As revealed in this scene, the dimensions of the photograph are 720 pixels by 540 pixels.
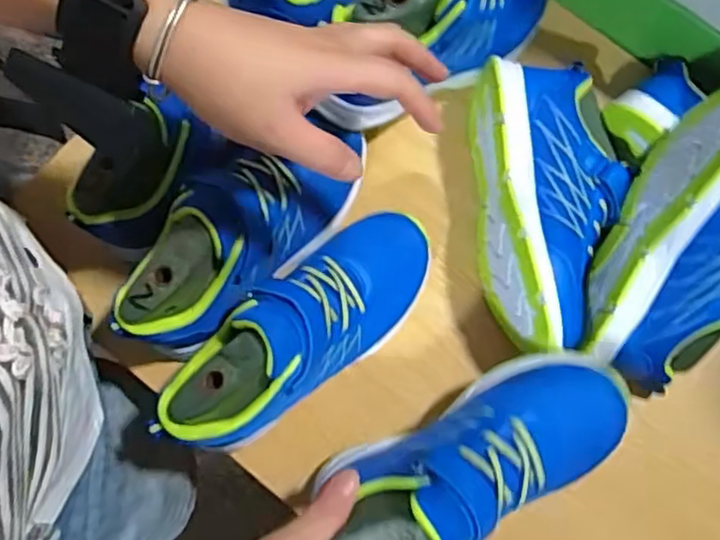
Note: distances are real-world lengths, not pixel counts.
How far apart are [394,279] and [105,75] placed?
24.5 cm

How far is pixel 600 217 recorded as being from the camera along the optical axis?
47.1 cm

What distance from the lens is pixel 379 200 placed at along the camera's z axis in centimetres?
54.3

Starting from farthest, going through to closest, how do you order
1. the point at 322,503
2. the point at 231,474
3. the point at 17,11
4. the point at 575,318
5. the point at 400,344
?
the point at 231,474 → the point at 400,344 → the point at 575,318 → the point at 322,503 → the point at 17,11

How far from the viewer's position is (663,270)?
418 millimetres

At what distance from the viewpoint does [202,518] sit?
1129 millimetres

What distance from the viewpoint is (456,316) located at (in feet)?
1.709

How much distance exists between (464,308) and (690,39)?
11.02 inches

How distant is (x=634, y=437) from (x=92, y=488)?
0.405 meters

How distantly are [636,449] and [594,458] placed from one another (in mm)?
99

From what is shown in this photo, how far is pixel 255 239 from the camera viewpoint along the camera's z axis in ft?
1.513

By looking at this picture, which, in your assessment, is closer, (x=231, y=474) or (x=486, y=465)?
(x=486, y=465)

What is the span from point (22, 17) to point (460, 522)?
352 mm

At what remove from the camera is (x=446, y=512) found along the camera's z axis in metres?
0.383

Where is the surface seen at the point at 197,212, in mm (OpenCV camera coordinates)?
(-106, -38, 432)

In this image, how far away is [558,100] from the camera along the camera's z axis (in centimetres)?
48.5

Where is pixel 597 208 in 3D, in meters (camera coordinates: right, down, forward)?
(0.176, -0.046, 0.471)

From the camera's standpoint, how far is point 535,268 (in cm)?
44.0

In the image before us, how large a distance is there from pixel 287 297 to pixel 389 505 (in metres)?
0.145

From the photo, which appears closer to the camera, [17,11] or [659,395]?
[17,11]

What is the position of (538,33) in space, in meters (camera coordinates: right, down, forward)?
(0.158, -0.210, 0.563)

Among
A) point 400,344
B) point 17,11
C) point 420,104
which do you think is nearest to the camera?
point 17,11

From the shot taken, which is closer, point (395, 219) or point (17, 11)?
point (17, 11)
